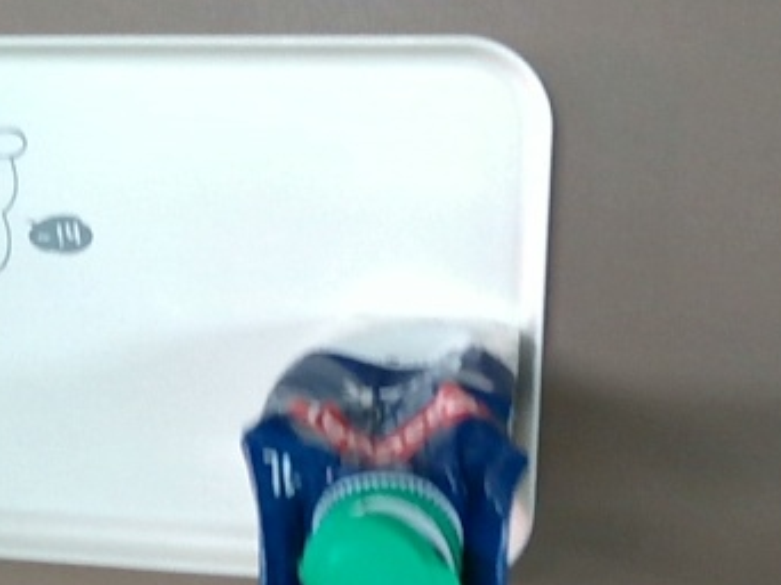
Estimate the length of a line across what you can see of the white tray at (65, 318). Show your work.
Real size ≈ 22.4 cm
Edges: (180, 37), (180, 570)
Apparent size = 570 - 37 = 533 px
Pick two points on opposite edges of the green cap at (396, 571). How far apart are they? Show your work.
Real size ≈ 3.5 cm
Edges: (300, 571), (460, 571)
Apparent size = 460 - 300 = 160 px
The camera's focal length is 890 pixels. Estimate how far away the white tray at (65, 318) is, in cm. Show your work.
Distance = focal length · real size / apparent size = 890 · 22.4 / 533 = 37.4 cm
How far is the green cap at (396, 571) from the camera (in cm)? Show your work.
Distance = focal length · real size / apparent size = 890 · 3.5 / 160 = 19.5 cm
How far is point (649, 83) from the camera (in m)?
0.340
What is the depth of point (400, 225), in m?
0.353
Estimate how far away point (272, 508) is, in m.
0.214
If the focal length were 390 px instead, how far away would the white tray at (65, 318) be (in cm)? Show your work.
Distance = focal length · real size / apparent size = 390 · 22.4 / 533 = 16.4 cm
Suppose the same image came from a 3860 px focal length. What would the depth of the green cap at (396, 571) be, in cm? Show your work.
Distance = focal length · real size / apparent size = 3860 · 3.5 / 160 = 84.4 cm
